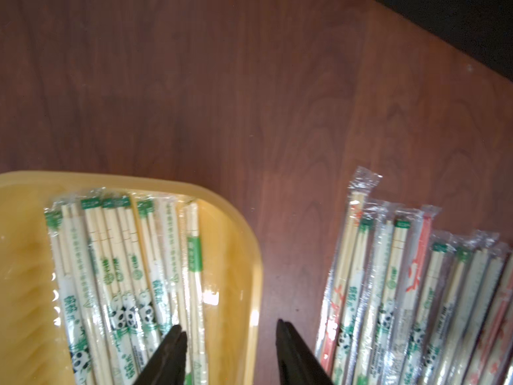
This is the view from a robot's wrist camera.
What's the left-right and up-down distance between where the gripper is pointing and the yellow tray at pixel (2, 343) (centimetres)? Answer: left 15.6 centimeters, then down 5.8 centimeters
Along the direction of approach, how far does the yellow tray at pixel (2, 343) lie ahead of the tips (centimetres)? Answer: 2.9 centimeters
